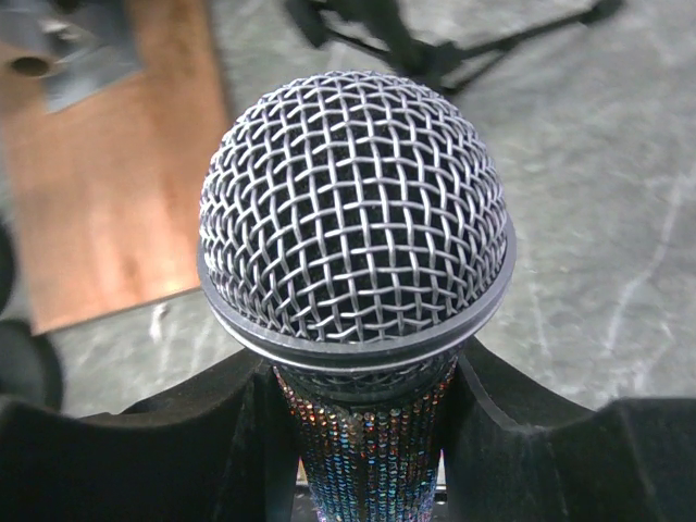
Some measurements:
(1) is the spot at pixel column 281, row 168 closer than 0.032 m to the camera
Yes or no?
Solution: No
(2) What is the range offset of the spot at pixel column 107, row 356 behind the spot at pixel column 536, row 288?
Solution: 0.130 m
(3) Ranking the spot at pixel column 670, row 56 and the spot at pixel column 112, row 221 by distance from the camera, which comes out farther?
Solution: The spot at pixel column 112, row 221
